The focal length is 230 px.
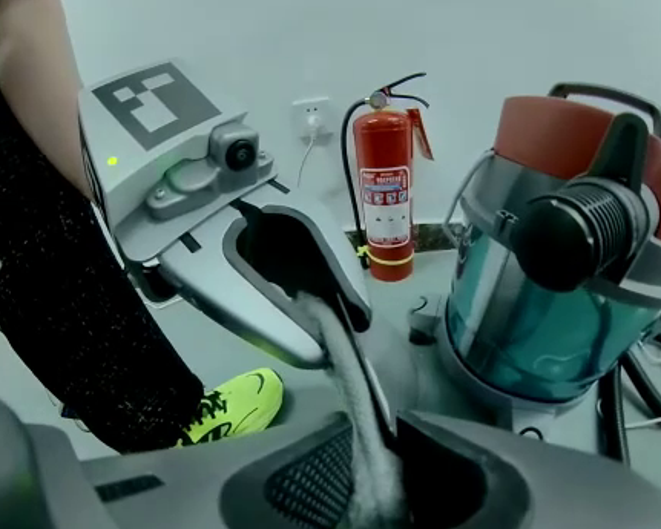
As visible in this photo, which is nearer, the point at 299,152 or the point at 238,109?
the point at 238,109

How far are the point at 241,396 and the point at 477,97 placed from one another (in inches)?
32.21

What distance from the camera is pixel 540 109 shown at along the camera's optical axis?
12.4 centimetres

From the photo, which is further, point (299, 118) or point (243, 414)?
point (299, 118)

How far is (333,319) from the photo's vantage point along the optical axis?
117 millimetres

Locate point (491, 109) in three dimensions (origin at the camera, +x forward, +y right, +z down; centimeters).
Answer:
(44.9, 37.8, -41.2)

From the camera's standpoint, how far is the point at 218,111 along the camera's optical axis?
4.48 inches

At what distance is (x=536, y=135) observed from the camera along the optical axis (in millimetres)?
133

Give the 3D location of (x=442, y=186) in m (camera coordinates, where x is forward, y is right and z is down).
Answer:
(0.584, 0.300, -0.226)

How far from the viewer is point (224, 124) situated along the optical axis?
0.11 meters

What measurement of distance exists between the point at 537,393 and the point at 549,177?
27.1cm

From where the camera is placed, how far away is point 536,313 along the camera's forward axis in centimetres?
17.4

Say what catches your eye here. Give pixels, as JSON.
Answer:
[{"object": "clear teal drum", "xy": [559, 299]}]

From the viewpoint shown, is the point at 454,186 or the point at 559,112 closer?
the point at 559,112

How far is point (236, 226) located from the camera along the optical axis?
0.12 m

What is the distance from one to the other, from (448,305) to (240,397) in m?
0.39

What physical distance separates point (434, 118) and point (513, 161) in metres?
0.44

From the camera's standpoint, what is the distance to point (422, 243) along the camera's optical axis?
683 mm
